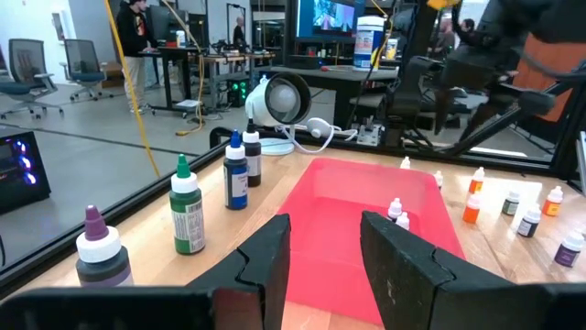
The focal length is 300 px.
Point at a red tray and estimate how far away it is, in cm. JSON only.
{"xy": [342, 188], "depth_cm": 47.1}
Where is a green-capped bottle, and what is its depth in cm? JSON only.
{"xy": [186, 192], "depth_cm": 31.9}
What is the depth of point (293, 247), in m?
0.370
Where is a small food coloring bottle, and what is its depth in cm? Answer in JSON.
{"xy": [556, 193], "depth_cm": 46.3}
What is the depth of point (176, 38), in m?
3.469
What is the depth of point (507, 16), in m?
0.334
